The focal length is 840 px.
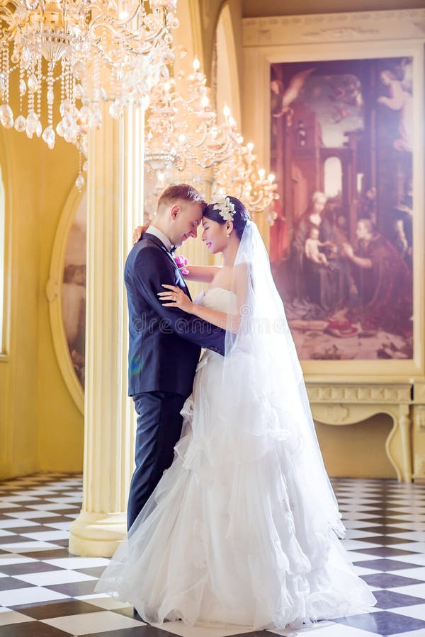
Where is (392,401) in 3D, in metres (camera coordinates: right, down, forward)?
(2.07, 0.96, 9.71)

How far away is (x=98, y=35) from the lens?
5039mm

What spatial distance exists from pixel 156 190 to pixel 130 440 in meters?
3.50

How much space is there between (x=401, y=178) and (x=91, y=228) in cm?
627

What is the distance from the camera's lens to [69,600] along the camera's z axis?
3723mm

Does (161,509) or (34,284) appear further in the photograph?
(34,284)

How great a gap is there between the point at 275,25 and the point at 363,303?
12.5 feet

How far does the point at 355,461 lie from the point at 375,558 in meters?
5.55

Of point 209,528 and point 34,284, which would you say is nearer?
point 209,528

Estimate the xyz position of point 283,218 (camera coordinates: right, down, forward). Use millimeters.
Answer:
(892, -1256, 10578)

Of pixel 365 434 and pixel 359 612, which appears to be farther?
pixel 365 434

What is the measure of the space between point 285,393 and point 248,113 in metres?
7.62

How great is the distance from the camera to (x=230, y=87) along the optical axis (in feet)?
34.3

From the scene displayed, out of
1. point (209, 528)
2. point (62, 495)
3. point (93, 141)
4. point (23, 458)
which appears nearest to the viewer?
point (209, 528)

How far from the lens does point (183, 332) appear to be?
369 centimetres

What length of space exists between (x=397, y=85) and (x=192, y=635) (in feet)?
28.8

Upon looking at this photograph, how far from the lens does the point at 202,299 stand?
3.91 metres

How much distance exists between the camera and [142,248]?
3.79m

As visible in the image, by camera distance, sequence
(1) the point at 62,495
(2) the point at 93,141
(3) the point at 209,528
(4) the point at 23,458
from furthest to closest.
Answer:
(4) the point at 23,458
(1) the point at 62,495
(2) the point at 93,141
(3) the point at 209,528

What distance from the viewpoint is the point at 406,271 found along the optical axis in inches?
405

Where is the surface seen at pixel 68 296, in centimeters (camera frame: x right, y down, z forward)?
(-175, -27, 1024)

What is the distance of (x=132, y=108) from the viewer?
16.9 feet

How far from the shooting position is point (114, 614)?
3473 mm
